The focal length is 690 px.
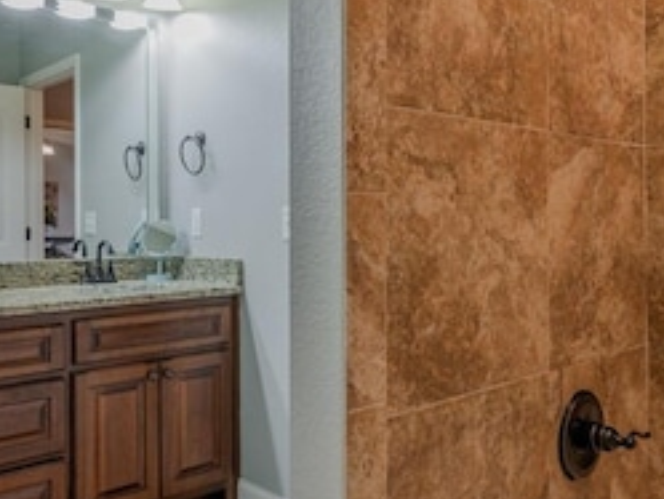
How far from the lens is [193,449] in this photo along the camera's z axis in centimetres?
275

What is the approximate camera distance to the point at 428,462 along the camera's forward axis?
1.16 metres

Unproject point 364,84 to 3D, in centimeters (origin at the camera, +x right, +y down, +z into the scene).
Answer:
(5, -25, 103)

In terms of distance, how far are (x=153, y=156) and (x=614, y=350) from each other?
7.47 feet

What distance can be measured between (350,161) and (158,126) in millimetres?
2393

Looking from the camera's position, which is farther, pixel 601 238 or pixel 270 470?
pixel 270 470

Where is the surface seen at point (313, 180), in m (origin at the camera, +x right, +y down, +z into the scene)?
(-0.03, -0.11, 1.05)

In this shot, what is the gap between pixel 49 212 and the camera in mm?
2910

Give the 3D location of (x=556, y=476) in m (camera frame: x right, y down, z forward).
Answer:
(0.45, 0.46, 1.45)

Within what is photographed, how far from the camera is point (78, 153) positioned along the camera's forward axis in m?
2.98

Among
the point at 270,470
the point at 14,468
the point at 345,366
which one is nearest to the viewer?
the point at 345,366

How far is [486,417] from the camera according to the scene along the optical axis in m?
1.27

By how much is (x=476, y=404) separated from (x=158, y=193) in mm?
2299

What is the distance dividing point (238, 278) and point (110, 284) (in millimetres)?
548

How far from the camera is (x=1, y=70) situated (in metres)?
2.77

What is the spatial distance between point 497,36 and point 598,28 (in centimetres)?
40

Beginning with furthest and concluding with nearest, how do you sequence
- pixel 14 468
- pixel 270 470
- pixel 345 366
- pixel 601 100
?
pixel 270 470, pixel 14 468, pixel 601 100, pixel 345 366

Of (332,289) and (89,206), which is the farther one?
(89,206)

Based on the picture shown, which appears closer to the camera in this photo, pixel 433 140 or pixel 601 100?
pixel 433 140

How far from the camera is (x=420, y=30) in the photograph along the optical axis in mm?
1105

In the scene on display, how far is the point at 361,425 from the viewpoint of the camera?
1054 millimetres

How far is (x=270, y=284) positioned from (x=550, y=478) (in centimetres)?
152
